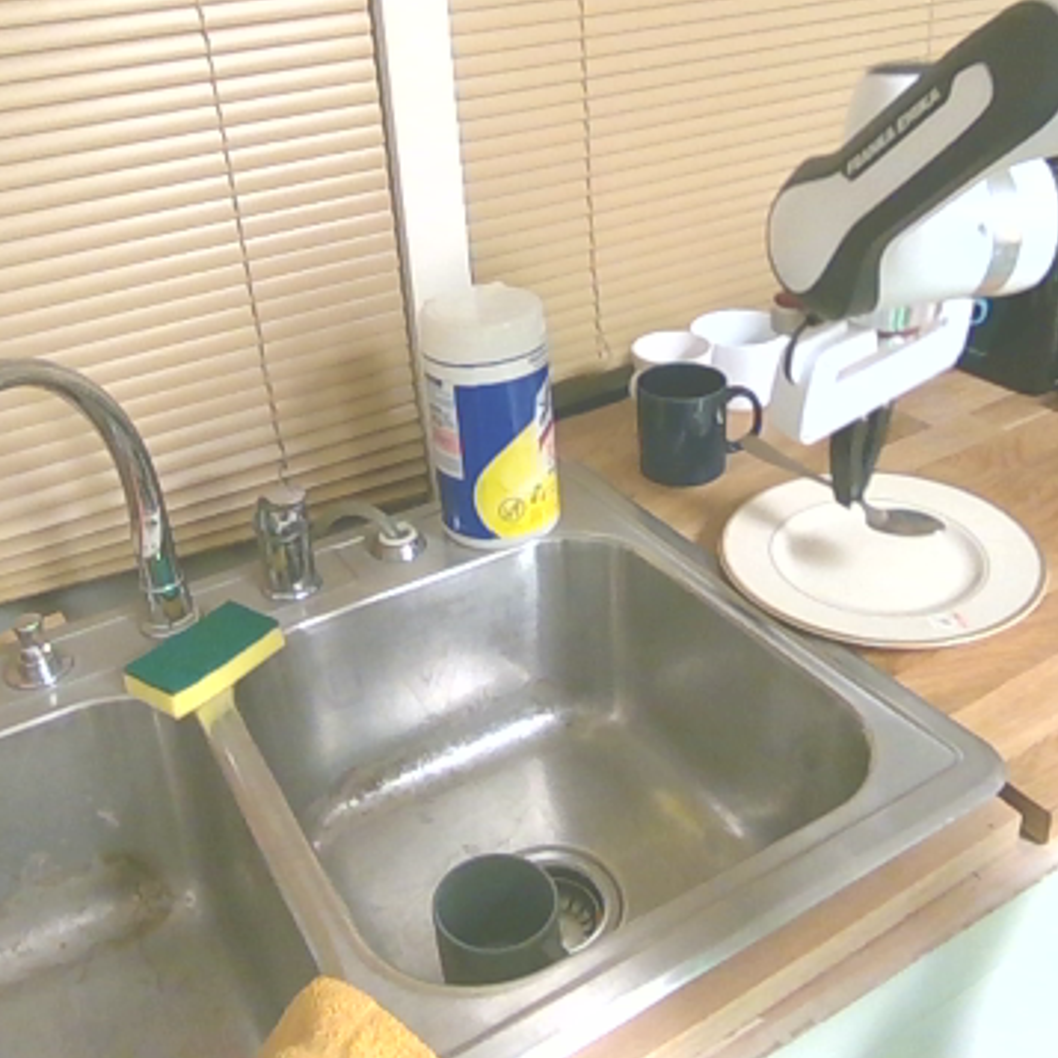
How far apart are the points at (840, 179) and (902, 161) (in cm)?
5.4
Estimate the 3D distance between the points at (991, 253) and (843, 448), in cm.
25.5
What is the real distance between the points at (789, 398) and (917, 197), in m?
0.244
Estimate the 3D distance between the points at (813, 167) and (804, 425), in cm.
20.6
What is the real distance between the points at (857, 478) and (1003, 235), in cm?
28.0
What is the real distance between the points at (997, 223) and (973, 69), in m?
0.154
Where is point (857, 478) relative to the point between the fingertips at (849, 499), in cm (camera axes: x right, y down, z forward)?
-0.1, -1.9, -2.9
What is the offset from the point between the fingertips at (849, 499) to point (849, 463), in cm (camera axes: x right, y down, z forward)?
-0.9, -3.1, -3.1
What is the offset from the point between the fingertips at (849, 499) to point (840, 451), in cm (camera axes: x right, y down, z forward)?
-1.5, -4.0, -3.0
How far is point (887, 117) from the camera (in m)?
0.626
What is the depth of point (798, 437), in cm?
83.5
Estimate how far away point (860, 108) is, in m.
0.781
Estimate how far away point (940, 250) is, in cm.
68.9
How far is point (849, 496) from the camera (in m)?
0.937
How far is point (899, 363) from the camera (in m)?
0.878
